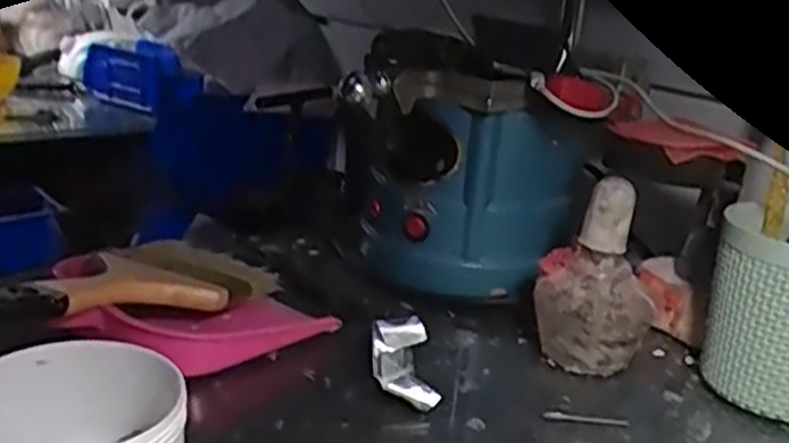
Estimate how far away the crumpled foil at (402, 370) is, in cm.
49.0
